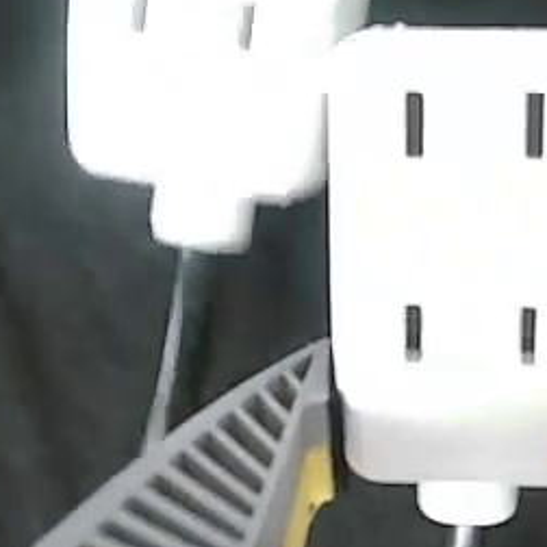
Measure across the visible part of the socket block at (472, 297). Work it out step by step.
True size ≈ 5.5 cm
Edges: (467, 526), (479, 29)
Size in the image = √((479 − 467)² + (526 − 29)²) = 497 px
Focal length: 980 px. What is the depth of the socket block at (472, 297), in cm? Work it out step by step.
Distance = focal length × true size / size in the image = 980 × 5.5 / 497 = 10.8 cm
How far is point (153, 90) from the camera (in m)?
0.108
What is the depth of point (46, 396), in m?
0.137
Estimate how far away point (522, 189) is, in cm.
10.2
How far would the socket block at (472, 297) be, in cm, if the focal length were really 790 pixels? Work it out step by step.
Distance = focal length × true size / size in the image = 790 × 5.5 / 497 = 8.7 cm
